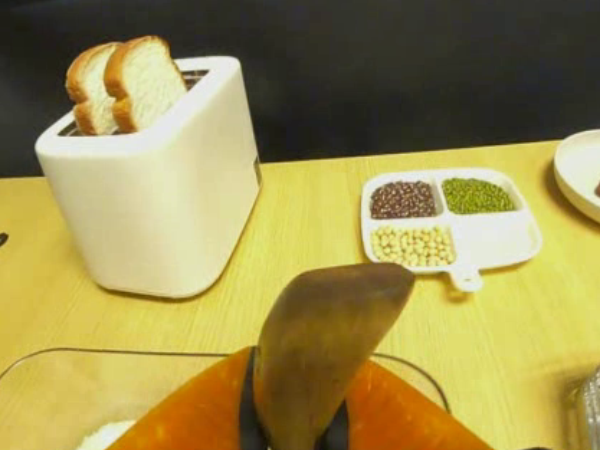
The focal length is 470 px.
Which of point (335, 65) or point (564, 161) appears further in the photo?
point (335, 65)

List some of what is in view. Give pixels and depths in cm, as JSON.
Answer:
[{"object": "spoon", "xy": [321, 340], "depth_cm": 9.1}, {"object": "container", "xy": [41, 410], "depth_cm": 25.5}]

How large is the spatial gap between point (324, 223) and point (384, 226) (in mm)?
62

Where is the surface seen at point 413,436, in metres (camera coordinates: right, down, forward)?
(0.025, 0.054, 0.090)

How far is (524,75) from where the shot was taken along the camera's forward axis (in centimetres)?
59.1

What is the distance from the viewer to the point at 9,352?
321 mm

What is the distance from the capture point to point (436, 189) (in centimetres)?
45.1

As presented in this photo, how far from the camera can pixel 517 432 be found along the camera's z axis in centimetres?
23.6

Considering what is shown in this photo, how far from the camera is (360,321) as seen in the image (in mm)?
90

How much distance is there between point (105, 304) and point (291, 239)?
0.598 feet

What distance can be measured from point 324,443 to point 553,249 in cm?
34.7

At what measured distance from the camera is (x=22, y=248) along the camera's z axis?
1.469ft

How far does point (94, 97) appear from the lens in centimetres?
29.7

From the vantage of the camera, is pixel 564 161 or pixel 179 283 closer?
pixel 179 283

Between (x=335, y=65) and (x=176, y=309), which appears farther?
(x=335, y=65)

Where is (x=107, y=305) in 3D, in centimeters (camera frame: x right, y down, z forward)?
(-16.4, 8.4, 36.9)

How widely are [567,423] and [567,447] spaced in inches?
0.82

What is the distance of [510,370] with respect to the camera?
276 millimetres
